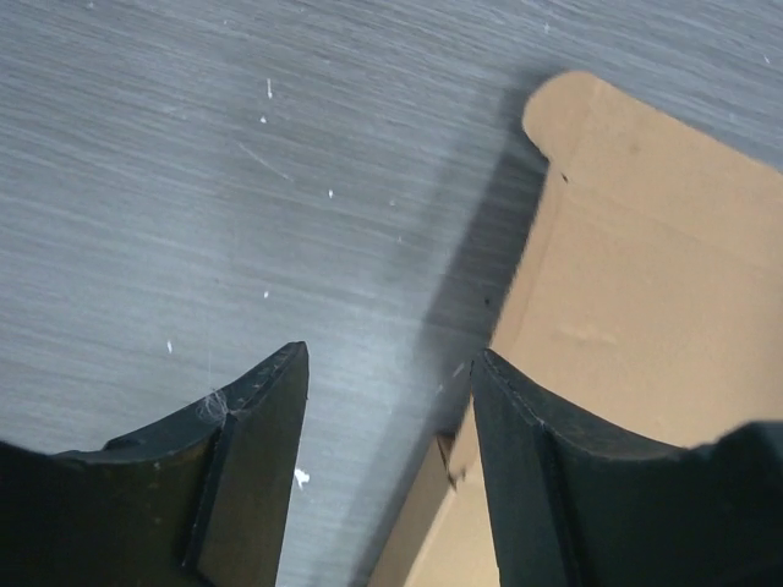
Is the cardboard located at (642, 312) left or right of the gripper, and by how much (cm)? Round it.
15 right
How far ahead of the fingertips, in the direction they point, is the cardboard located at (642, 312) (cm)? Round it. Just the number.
9
